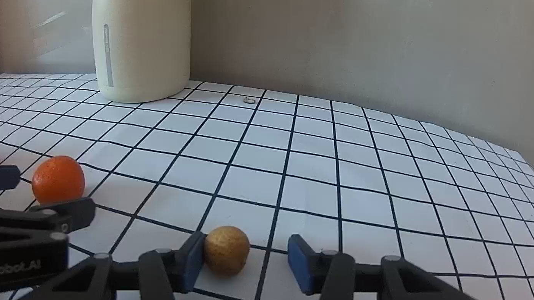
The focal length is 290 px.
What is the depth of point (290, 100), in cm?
38.0
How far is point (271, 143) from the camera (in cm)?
28.4
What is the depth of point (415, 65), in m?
0.35
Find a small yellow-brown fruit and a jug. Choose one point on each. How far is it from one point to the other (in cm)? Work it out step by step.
Small yellow-brown fruit: pixel (226, 245), depth ≈ 13.2 cm
Jug: pixel (141, 12), depth ≈ 27.4 cm
Offset across the image ≈ 24.7 cm
Depth offset = 27.4 - 13.2 = 14.2 cm
Straight-line distance = √(offset across the image² + depth offset²) = √(24.7² + 14.2²) = 28.5 cm
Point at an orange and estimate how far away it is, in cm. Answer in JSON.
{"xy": [58, 179], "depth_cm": 16.9}
